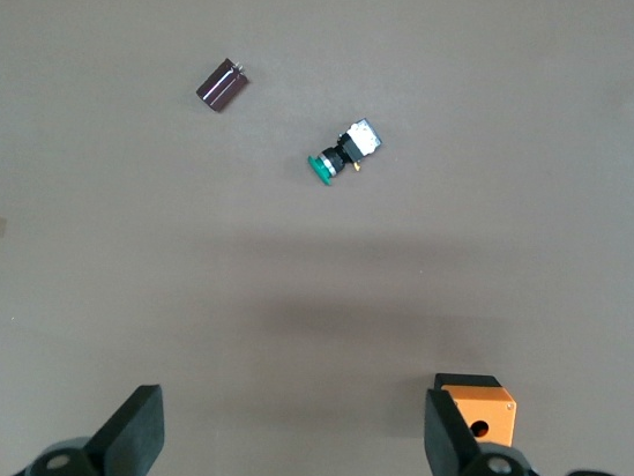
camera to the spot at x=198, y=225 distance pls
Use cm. 52.8cm
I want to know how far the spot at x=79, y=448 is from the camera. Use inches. 4.6in
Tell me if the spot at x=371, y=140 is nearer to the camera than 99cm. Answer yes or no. yes
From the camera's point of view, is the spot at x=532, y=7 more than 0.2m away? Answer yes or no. yes
